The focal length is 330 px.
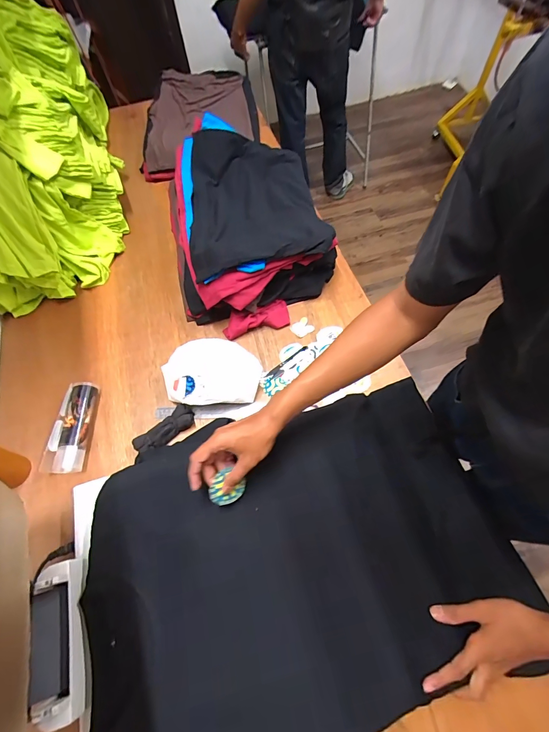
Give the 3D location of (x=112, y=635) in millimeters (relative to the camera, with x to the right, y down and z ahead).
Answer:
(-226, 376, 461)

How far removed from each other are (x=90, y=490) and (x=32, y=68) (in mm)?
1073

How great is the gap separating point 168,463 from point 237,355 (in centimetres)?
26.2

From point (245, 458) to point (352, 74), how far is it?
2.258 metres

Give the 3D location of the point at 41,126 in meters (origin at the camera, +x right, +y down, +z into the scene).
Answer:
(-0.511, -0.525, 0.735)

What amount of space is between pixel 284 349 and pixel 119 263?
516mm

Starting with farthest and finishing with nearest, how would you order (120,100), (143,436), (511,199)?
(120,100) → (143,436) → (511,199)

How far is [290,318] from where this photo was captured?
2.651 ft

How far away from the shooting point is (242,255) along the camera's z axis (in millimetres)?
696

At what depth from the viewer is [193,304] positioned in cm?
82.2

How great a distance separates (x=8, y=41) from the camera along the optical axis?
0.841m

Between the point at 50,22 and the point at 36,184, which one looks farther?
the point at 50,22

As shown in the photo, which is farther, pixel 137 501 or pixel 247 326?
pixel 247 326

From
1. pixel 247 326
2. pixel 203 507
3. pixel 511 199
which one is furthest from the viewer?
pixel 247 326

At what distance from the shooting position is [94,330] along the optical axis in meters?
0.827

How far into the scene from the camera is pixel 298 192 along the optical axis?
915 mm

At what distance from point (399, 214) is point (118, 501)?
223.7 centimetres

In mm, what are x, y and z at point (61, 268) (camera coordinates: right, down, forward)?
(-538, -246, 845)

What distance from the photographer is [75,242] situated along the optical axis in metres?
0.861

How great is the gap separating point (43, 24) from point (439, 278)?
125.1cm

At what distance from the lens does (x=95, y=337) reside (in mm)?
819

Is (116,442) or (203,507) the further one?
(116,442)

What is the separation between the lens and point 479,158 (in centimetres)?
26.5
